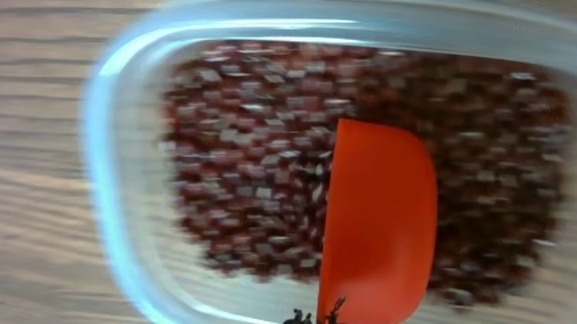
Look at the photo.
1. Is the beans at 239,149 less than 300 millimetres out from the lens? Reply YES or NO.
YES.
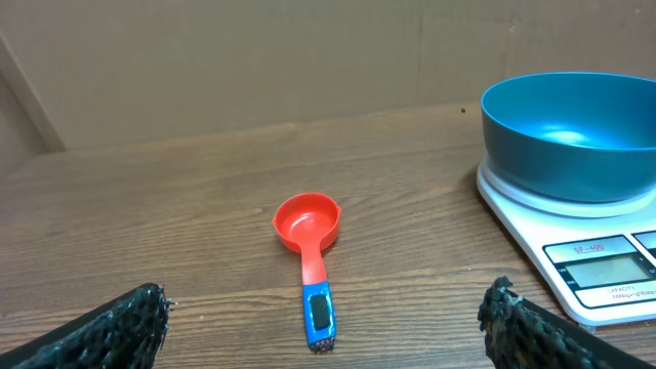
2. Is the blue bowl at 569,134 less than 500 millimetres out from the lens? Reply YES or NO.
YES.
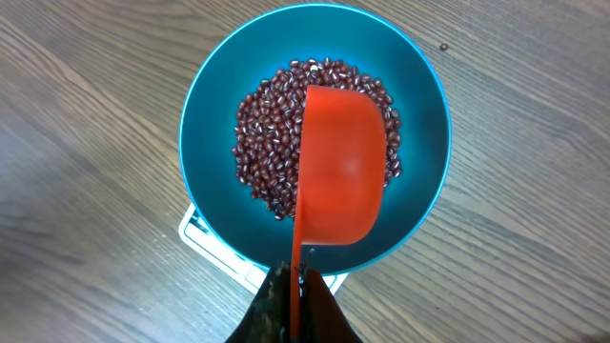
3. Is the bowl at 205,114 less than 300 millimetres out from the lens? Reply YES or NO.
YES.
